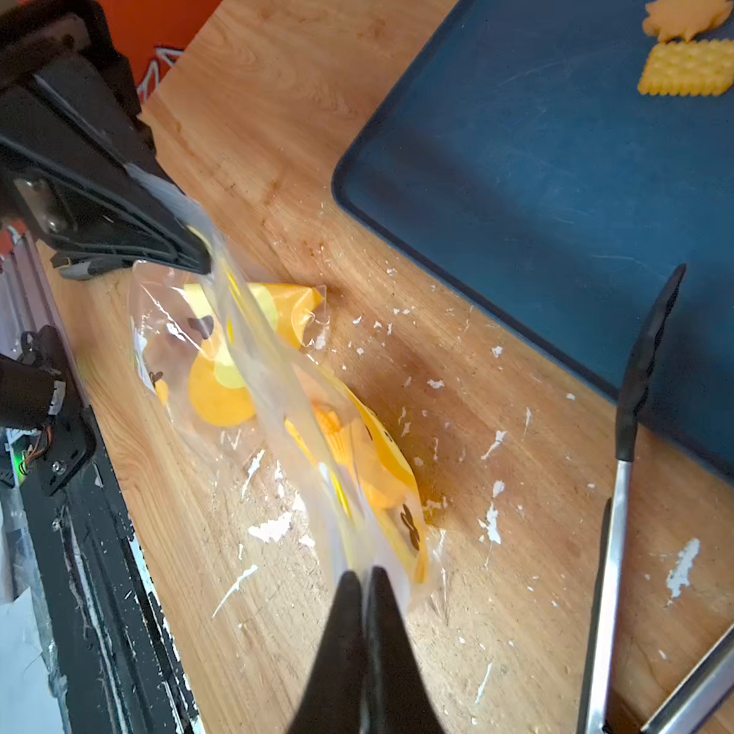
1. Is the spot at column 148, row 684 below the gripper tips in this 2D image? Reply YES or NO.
YES.
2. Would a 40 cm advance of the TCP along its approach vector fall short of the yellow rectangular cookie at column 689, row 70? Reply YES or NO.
NO
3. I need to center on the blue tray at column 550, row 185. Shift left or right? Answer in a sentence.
From the hand's current position, the blue tray at column 550, row 185 is to the right.
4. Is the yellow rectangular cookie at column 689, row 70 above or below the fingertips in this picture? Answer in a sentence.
In the picture, the yellow rectangular cookie at column 689, row 70 is above the fingertips.
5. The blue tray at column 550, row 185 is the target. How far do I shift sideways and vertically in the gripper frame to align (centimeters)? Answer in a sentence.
Move the gripper 12.5 cm to the right and 6.1 cm up.
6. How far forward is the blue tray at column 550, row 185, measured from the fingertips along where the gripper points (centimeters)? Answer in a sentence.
In the pointing direction, the distance still to close between the jaws and the blue tray at column 550, row 185 is 23.9 cm.
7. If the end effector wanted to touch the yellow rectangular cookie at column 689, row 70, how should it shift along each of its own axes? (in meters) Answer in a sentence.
It's 0.198 m to the right, 0.123 m up and 0.239 m forward in the gripper's frame.
